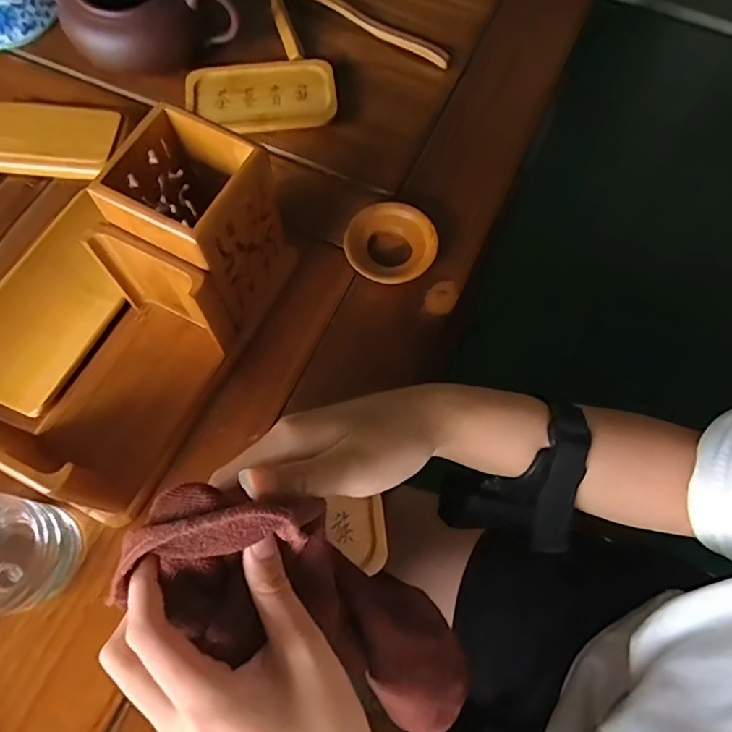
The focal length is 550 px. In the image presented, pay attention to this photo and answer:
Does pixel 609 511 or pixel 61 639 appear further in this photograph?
pixel 609 511

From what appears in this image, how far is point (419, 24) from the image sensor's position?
451 millimetres

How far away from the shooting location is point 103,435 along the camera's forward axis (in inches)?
12.34

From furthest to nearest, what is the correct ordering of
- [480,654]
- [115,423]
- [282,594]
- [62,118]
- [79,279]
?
[480,654] → [62,118] → [79,279] → [115,423] → [282,594]

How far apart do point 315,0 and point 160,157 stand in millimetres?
250

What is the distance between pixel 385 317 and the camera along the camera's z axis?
368 mm

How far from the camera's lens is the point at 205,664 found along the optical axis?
0.216 metres

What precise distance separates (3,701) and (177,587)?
0.411 feet

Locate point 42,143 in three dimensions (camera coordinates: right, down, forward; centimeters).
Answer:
(-22.6, -15.6, 38.5)

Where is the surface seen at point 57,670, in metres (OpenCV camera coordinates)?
(-0.156, 0.154, 0.279)

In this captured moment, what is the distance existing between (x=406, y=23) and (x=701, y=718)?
50.5 centimetres

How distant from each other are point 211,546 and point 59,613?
0.131 metres

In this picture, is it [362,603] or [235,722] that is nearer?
[235,722]

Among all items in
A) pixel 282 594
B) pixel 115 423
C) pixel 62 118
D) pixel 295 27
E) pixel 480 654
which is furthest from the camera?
pixel 480 654

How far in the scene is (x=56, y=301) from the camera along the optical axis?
1.136ft

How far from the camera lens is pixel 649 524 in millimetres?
362

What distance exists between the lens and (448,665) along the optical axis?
33.6 centimetres

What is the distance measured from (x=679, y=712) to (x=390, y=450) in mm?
198

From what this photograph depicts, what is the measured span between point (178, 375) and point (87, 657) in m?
0.154

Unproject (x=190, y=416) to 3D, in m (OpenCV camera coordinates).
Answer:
(-0.103, 0.029, 0.322)

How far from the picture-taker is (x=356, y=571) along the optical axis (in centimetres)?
27.3

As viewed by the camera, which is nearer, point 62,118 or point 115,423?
point 115,423

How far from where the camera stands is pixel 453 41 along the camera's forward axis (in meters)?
0.449
